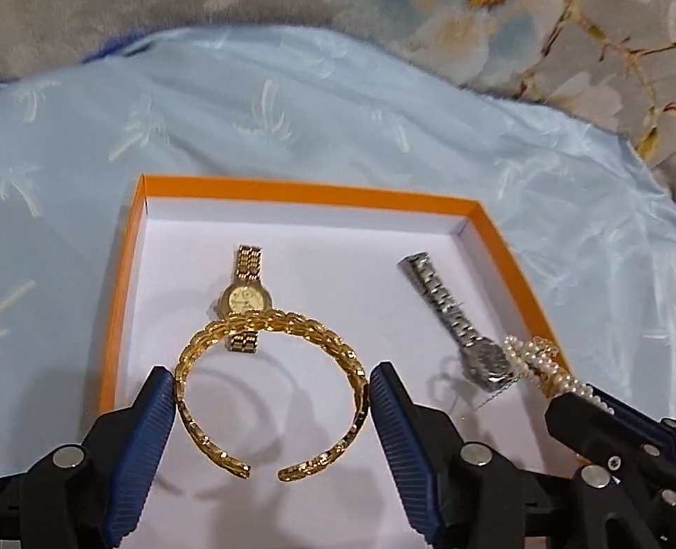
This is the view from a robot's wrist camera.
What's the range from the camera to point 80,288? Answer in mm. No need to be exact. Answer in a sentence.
Relative to the camera, point 80,288 sits at a depth of 175 mm.
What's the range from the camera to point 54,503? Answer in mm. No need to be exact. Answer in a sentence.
Relative to the camera, point 54,503 sits at a depth of 55 mm.
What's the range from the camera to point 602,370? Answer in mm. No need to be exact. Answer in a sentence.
Relative to the camera, point 602,370 sits at a depth of 241 mm.
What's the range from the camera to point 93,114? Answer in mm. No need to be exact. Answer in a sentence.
Relative to the camera, point 93,114 sits at a depth of 237 mm.
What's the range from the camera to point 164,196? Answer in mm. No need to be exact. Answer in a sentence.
Relative to the camera, point 164,196 sits at a depth of 210 mm.
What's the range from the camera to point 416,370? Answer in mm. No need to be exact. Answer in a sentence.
Relative to the camera, point 416,370 sits at a depth of 204 mm.
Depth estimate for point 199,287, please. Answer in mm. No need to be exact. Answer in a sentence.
Along the camera's viewing axis, point 199,287 is 199 mm out.
